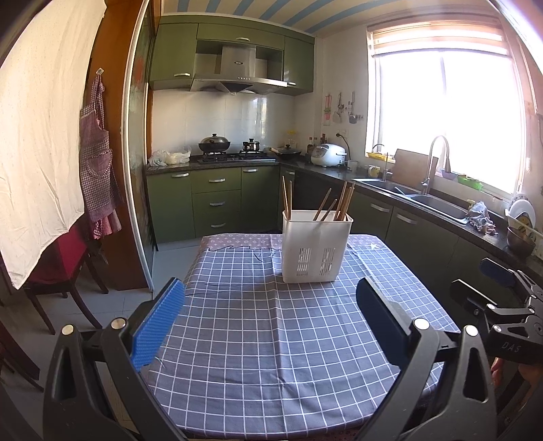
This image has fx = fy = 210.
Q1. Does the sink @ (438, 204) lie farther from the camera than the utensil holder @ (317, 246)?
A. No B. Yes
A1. B

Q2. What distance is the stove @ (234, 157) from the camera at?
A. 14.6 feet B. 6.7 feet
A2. B

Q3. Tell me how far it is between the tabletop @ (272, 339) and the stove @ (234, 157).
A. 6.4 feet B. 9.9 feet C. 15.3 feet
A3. A

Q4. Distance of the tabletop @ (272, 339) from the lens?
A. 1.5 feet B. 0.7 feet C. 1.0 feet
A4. C

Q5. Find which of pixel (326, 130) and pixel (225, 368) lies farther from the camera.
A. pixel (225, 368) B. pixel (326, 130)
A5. B

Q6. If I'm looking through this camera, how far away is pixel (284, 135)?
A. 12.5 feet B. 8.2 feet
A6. B

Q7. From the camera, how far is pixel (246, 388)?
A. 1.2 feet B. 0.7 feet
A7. B

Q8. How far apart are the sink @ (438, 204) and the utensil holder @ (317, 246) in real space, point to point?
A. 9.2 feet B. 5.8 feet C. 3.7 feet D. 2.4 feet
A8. C

